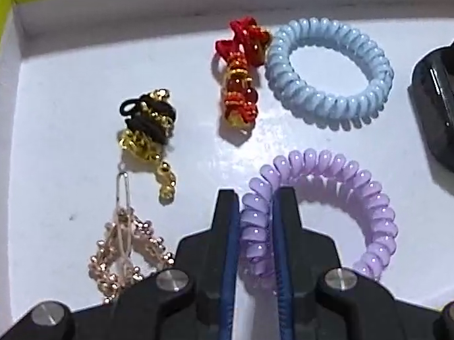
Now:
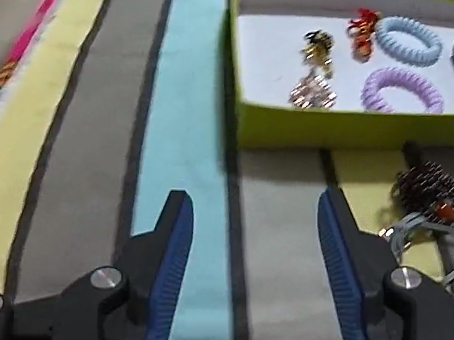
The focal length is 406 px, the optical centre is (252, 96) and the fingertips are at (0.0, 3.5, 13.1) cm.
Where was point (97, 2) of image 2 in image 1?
out of view
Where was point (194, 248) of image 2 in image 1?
out of view
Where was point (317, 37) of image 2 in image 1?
[142, 110]
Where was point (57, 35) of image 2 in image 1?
out of view
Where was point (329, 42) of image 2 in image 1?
[167, 118]
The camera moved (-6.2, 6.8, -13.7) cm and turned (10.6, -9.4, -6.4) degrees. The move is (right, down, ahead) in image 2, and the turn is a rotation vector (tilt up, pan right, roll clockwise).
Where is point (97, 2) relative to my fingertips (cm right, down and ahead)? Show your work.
Same point in image 1: out of view, so can't triangulate
Estimated depth ≈ 31.0 cm
Right of the camera ≈ -12.8 cm
Down from the camera ≈ -7.7 cm
From the fingertips = (right, down, depth) − fingertips = (-12.8, -7.7, 31.0) − (0.0, 3.5, 13.1) = (-12.8, -11.2, 17.9) cm
Would the fingertips close on that exact spot? no
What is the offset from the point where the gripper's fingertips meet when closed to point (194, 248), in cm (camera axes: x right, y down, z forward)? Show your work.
Same point in image 1: out of view, so can't triangulate
Estimated depth ≈ 17.1 cm
Right of the camera ≈ -2.6 cm
Down from the camera ≈ 6.8 cm
From the fingertips = (right, down, depth) − fingertips = (-2.6, 6.8, 17.1) − (0.0, 3.5, 13.1) = (-2.6, 3.3, 4.0) cm
Would the fingertips close on that exact spot? no
